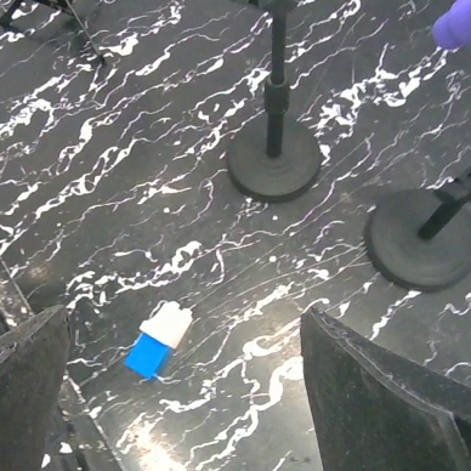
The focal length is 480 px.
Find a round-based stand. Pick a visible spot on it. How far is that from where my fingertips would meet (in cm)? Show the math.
Where the fingertips would meet: at (182, 318), depth ≈ 14.9 cm
Round-based stand: at (420, 265), depth ≈ 48.7 cm
Forward = object depth - fingertip depth = 48.7 - 14.9 = 33.8 cm
Right of the fingertips ≈ 24.1 cm
Down from the fingertips ≈ -0.9 cm
Total distance = √(forward² + right² + down²) = √(33.8² + 24.1² + (-0.9)²) = 41.5 cm
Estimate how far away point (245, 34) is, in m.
0.629
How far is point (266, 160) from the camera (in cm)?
55.1
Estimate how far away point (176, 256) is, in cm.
54.5
